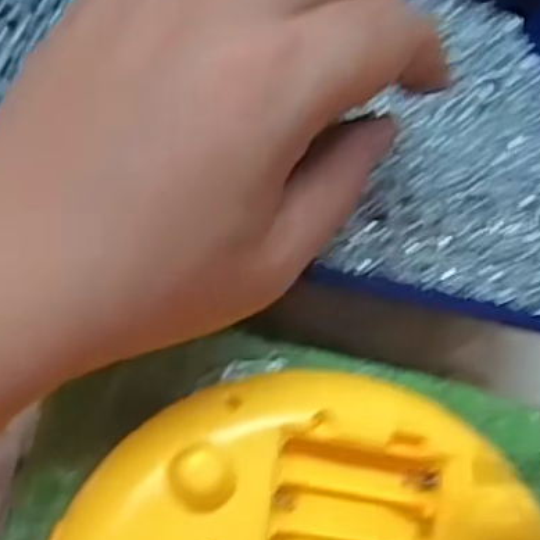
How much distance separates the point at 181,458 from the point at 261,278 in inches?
2.56

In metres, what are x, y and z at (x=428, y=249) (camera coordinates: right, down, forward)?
(0.052, -0.006, 0.282)

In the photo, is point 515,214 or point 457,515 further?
point 515,214

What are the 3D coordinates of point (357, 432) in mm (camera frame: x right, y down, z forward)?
(28, 53, 255)

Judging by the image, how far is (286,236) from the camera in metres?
0.209

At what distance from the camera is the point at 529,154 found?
0.308 meters

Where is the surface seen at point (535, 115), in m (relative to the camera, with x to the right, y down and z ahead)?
(0.095, -0.054, 0.318)

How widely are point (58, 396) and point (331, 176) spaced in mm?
120

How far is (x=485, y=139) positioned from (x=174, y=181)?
16.2 cm

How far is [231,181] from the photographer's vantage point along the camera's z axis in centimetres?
18.5

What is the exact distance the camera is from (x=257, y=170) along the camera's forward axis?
0.186 metres

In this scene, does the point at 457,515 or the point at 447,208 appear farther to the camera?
the point at 447,208

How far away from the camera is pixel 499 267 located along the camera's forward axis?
29.1 centimetres

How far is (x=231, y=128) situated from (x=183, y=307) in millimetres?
43

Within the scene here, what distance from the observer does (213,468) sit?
23.0cm

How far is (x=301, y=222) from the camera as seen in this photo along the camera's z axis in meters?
0.214

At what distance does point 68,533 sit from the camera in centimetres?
22.9

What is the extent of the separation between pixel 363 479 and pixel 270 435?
0.143 ft

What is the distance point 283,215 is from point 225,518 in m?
0.095

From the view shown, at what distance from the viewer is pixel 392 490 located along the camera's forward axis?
268 millimetres
